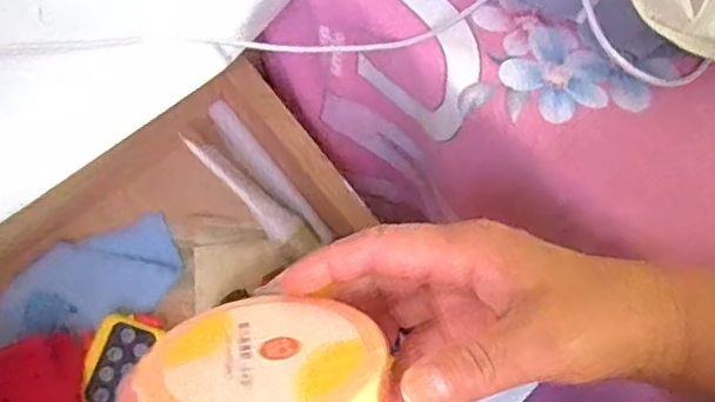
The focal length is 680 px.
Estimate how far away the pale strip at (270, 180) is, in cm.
47.1
